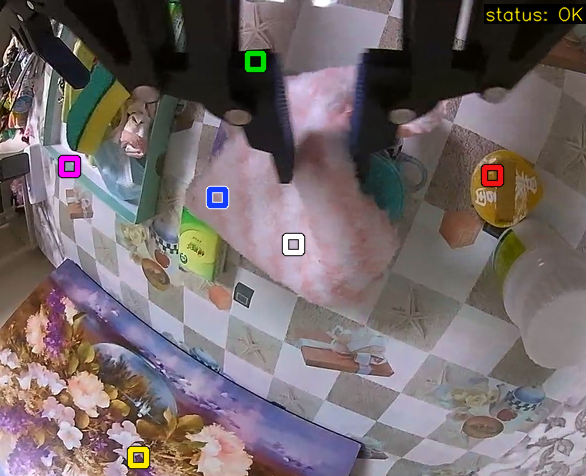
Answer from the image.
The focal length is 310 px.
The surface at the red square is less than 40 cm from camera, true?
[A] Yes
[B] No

A

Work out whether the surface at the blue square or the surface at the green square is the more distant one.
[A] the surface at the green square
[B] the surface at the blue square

B

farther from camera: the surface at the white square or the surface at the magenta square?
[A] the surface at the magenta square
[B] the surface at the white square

A

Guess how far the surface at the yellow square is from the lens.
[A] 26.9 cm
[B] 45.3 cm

A

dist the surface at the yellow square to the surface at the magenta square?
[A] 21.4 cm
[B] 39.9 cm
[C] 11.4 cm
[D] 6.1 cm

B

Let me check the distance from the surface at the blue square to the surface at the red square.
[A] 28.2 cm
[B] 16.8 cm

B

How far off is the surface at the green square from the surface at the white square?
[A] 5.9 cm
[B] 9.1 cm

B

